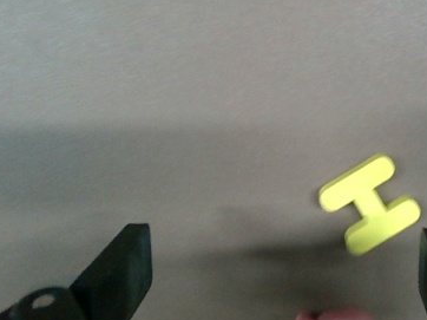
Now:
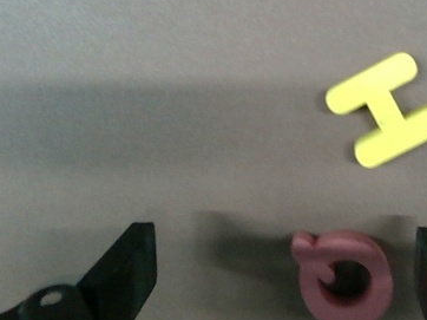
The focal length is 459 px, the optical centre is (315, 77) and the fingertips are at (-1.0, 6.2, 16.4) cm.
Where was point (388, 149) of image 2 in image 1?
[373, 237]
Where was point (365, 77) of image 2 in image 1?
[352, 177]
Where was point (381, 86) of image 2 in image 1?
[366, 185]
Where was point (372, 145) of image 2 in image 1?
[359, 235]
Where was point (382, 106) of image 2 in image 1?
[367, 201]
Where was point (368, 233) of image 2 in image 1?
[361, 308]
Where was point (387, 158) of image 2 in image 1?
[373, 245]
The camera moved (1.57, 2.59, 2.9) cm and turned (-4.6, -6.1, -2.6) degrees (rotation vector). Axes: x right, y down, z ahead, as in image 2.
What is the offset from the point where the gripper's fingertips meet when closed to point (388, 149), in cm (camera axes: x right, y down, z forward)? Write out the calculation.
Same point in image 1: (373, 237)
Lens distortion: small
Without the rotation = (373, 237) rotated by (4.6, 6.1, 2.6) degrees = (415, 203)
Disparity in y = 203 - 149 = 54 px
Pixels from centre = 203 - 77 = 126 px
Depth = (focal length * move down - pixels from centre * move ahead) / disparity = (459 * 2.59 - 126 * 2.9) / 54 = (1188.81 - 365.4) / 54 = 823.41 / 54 = 15.2 cm
Right of the camera = (x - centre x) * depth / focal length = (388 - 315) * 15.2 / 459 = 2.4 cm
Down from the camera = (y - centre y) * depth / focal length = (149 - 77) * 15.2 / 459 = 2.4 cm
From the fingertips = (right, down, depth) - fingertips = (2.4, 2.4, 15.2) - (-1.0, 6.2, 16.4) = (3.4, -3.8, -1.2) cm
If I closed now, would that point be between the fingertips? no
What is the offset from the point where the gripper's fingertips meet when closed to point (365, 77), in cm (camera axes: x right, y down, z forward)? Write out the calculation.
Same point in image 1: (352, 177)
Lens distortion: small
Without the rotation = (352, 177) rotated by (4.6, 6.1, 2.6) degrees = (397, 143)
Disparity in y = 143 - 77 = 66 px
Pixels from centre = 143 - 77 = 66 px
Depth = (focal length * move down - pixels from centre * move ahead) / disparity = (459 * 2.59 - 66 * 2.9) / 66 = (1188.81 - 191.4) / 66 = 997.41 / 66 = 15.1 cm
Right of the camera = (x - centre x) * depth / focal length = (365 - 315) * 15.1 / 459 = 1.6 cm
Down from the camera = (y - centre y) * depth / focal length = (77 - 77) * 15.1 / 459 = 0.0 cm
From the fingertips = (right, down, depth) - fingertips = (1.6, 0.0, 15.1) - (-1.0, 6.2, 16.4) = (2.6, -6.2, -1.3) cm
If I closed now, would that point be between the fingertips? no
